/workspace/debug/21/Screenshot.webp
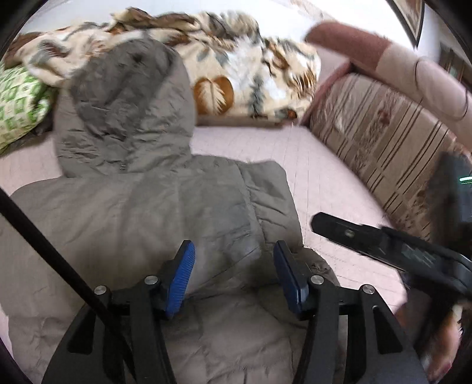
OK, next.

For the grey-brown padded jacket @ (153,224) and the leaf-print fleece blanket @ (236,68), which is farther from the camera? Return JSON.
{"value": "leaf-print fleece blanket"}
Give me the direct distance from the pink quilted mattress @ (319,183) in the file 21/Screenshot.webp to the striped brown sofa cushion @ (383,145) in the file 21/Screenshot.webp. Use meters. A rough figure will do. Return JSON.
{"value_m": 0.26}
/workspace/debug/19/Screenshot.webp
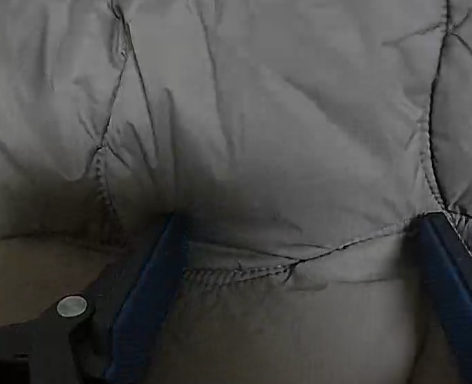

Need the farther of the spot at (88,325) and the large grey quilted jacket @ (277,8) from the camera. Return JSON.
{"value": "large grey quilted jacket @ (277,8)"}
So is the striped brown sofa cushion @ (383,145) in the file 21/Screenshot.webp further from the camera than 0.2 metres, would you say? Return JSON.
{"value": true}
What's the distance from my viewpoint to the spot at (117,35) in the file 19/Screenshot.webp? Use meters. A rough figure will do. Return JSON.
{"value_m": 0.11}
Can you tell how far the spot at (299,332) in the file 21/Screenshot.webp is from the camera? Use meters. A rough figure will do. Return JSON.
{"value_m": 0.16}
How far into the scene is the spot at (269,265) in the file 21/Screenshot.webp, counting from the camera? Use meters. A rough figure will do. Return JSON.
{"value_m": 0.20}
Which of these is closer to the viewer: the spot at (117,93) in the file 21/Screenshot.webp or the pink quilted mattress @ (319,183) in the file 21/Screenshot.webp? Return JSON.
{"value": "spot at (117,93) in the file 21/Screenshot.webp"}
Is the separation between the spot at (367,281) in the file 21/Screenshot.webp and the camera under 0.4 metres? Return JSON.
{"value": true}
